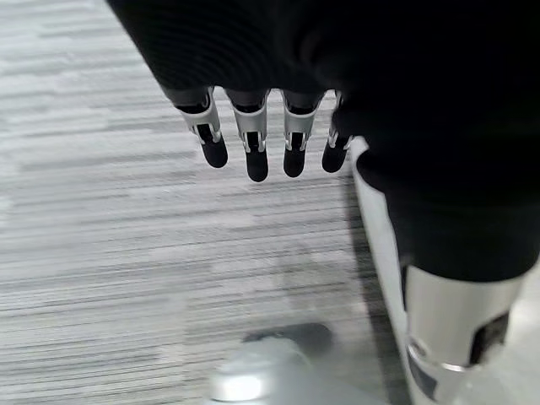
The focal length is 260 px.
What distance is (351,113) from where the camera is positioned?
6.4 cm

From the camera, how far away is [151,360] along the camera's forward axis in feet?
1.730

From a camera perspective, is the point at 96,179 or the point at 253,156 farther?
the point at 96,179

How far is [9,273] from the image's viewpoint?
59.0 centimetres

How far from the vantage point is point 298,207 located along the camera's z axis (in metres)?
0.651

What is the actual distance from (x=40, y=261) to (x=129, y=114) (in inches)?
17.33

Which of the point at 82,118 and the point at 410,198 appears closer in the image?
the point at 410,198

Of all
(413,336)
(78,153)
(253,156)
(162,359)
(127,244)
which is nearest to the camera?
(413,336)

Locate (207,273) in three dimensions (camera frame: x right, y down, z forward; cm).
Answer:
(-15.1, 12.5, 58.7)

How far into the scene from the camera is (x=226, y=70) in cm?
7.2

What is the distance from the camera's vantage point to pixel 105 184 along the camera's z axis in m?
0.666

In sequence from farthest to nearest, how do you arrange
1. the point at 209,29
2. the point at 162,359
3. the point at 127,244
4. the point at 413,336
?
1. the point at 127,244
2. the point at 162,359
3. the point at 413,336
4. the point at 209,29

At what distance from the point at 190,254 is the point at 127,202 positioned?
209mm

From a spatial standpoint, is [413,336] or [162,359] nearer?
[413,336]

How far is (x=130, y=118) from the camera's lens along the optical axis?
2.447 ft

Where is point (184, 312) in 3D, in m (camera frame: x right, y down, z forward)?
(-0.193, 0.200, 0.559)

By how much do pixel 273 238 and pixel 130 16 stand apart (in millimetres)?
568

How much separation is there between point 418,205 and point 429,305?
0.105ft

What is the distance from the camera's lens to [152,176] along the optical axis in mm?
674

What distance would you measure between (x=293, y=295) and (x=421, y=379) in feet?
1.629

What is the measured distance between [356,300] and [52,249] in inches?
27.39

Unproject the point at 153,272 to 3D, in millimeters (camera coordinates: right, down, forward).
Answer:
(-273, 121, 590)

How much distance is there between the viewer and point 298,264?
59.9cm
